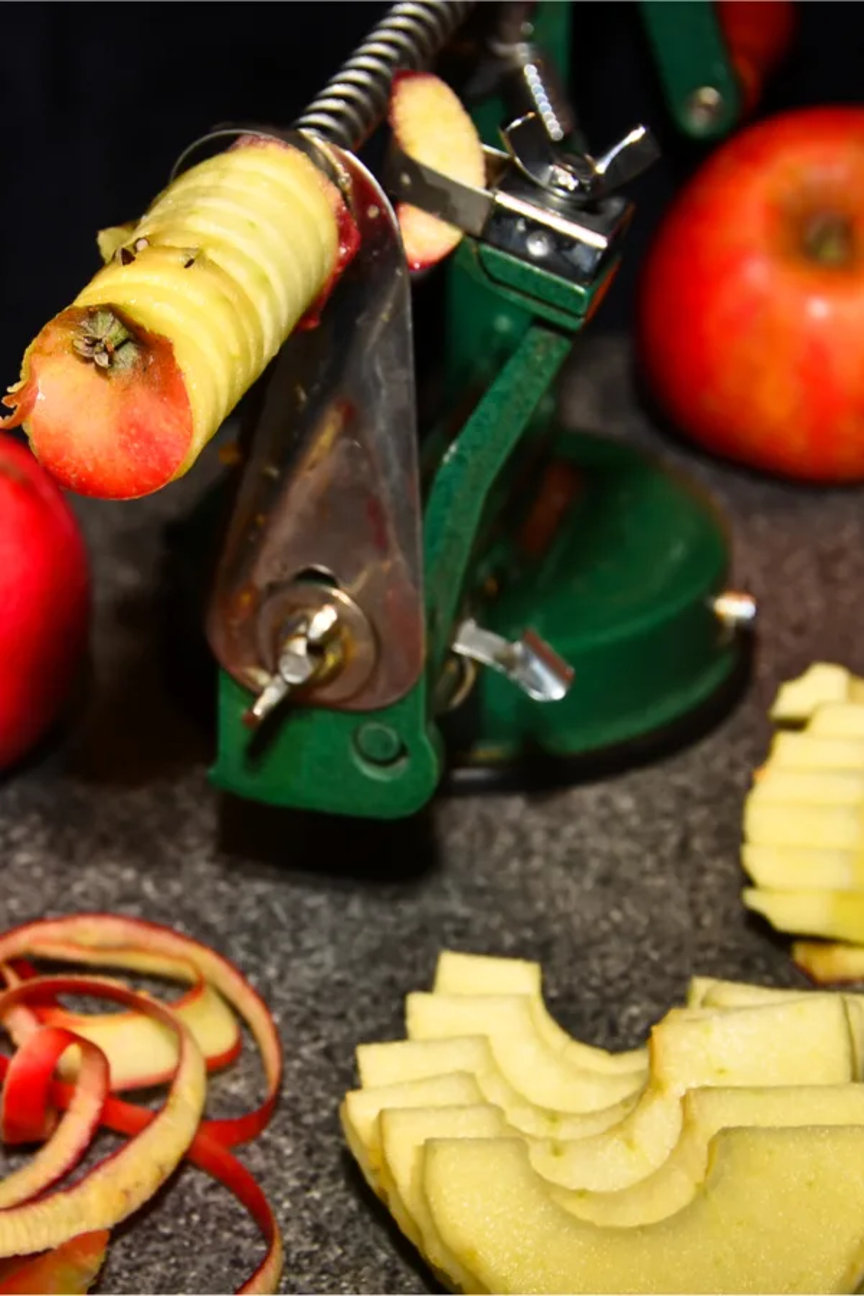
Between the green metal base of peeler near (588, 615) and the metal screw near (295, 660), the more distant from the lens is the green metal base of peeler.
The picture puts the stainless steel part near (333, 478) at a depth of 0.468 meters.
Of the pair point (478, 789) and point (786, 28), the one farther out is point (786, 28).
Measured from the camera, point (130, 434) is 0.399 meters away.
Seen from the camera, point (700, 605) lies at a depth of 0.584 meters.
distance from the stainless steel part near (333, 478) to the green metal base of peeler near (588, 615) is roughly 0.120 meters
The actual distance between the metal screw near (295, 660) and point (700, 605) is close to 0.139 meters.
